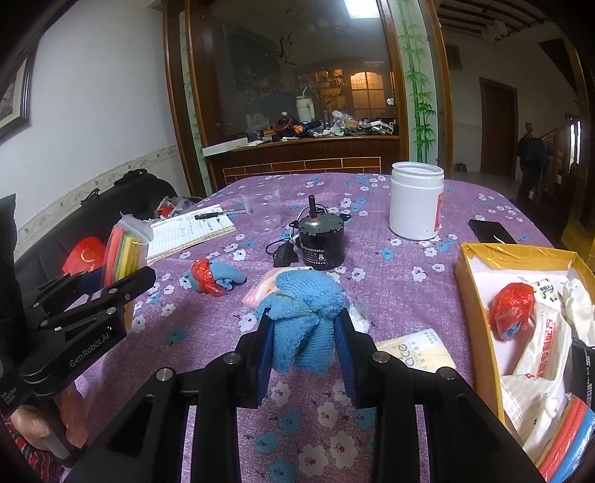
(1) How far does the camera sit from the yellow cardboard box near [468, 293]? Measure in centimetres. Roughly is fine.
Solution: 18 cm
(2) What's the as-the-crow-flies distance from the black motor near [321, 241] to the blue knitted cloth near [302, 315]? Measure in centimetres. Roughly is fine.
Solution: 17 cm
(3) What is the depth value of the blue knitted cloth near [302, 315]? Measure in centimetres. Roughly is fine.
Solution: 11 cm
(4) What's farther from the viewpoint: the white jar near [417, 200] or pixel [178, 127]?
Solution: pixel [178, 127]
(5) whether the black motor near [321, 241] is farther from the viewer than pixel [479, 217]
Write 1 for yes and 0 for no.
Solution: 0
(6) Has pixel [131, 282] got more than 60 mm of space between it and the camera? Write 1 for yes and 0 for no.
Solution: 1
